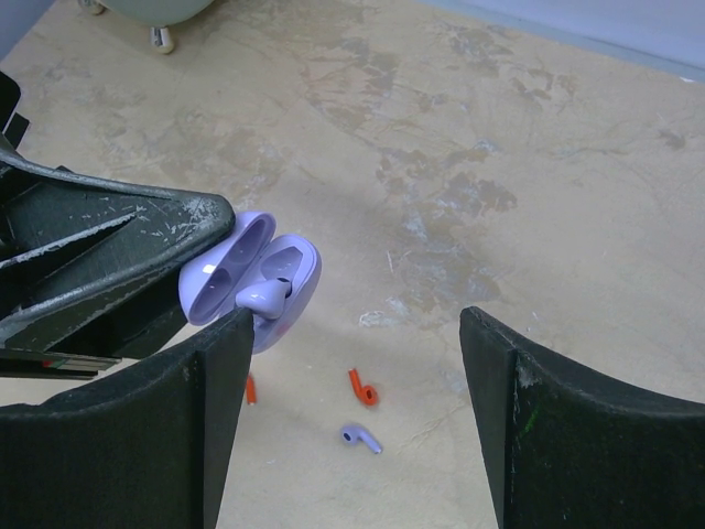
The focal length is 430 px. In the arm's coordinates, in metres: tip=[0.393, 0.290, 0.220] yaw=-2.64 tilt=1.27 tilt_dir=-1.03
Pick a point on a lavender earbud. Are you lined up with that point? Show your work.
Lavender earbud: at (354, 432)
Where the gripper would land if lowered vertically: (391, 386)
Error right in the picture ≈ -0.029 m
Error up in the picture ≈ -0.034 m
Picture right, in the arm's axes = (cos(yaw), sin(yaw)) = (cos(-2.64), sin(-2.64)) = (-0.877, -0.481)
Picture up, in the arm's axes = (-sin(yaw), cos(yaw)) = (0.481, -0.877)
Move = error right × picture right + error up × picture up = -0.029 × (-0.877, -0.481) + (-0.034) × (0.481, -0.877) = (0.009, 0.044) m
New position = tip + move = (0.393, 0.290) + (0.009, 0.044) = (0.402, 0.334) m
Distance to move = √(0.009² + 0.044²) = 0.045 m
Lined up (within 0.02 m)? 0.045 ≥ 0.02, so no
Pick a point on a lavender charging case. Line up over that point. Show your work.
Lavender charging case: at (248, 259)
Where the gripper would land if lowered vertically: (391, 386)
Error right in the picture ≈ -0.040 m
Error up in the picture ≈ 0.022 m
Picture right, in the arm's axes = (cos(yaw), sin(yaw)) = (cos(-2.64), sin(-2.64)) = (-0.877, -0.481)
Picture up, in the arm's axes = (-sin(yaw), cos(yaw)) = (0.481, -0.877)
Move = error right × picture right + error up × picture up = -0.040 × (-0.877, -0.481) + 0.022 × (0.481, -0.877) = (0.046, 0.000) m
New position = tip + move = (0.393, 0.290) + (0.046, 0.000) = (0.439, 0.290) m
Distance to move = √(0.046² + 0.000²) = 0.046 m
Lined up to begin with (within 0.02 m)? 0.046 ≥ 0.02, so no
